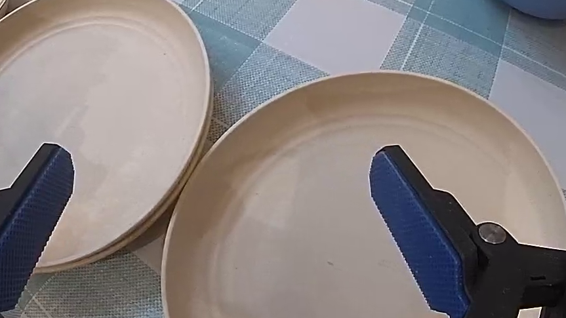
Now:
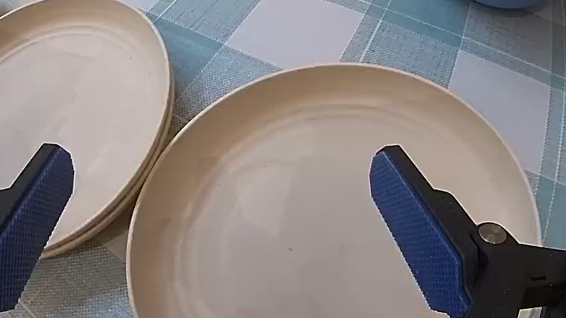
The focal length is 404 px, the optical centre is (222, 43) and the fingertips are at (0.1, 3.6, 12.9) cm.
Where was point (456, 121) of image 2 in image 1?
[499, 136]
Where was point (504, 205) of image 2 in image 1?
[540, 224]
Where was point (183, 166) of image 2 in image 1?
[224, 172]
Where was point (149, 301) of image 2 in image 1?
[182, 312]
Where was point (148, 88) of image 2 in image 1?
[183, 85]
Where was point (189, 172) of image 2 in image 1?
[229, 179]
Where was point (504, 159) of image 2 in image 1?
[543, 176]
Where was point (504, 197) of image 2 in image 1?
[541, 216]
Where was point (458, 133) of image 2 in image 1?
[500, 148]
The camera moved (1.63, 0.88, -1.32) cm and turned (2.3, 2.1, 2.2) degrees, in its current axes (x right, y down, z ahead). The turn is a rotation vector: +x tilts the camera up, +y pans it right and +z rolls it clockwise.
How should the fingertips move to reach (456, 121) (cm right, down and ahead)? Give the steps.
Match in image 1: (499, 136)
Lens distortion: too large to triangulate
Estimated depth ≈ 19.6 cm
Right of the camera ≈ 13.1 cm
Down from the camera ≈ 4.4 cm
Offset = (right, down, depth) − fingertips = (13.1, 4.4, 19.6) − (0.1, 3.6, 12.9) = (13.0, 0.8, 6.7) cm
Would closing now pinch that exact spot? no
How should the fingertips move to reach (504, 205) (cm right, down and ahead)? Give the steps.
Match in image 1: (540, 224)
Lens distortion: too large to triangulate
Estimated depth ≈ 15.6 cm
Right of the camera ≈ 14.3 cm
Down from the camera ≈ 8.2 cm
Offset = (right, down, depth) − fingertips = (14.3, 8.2, 15.6) − (0.1, 3.6, 12.9) = (14.2, 4.6, 2.7) cm
Would closing now pinch that exact spot? no
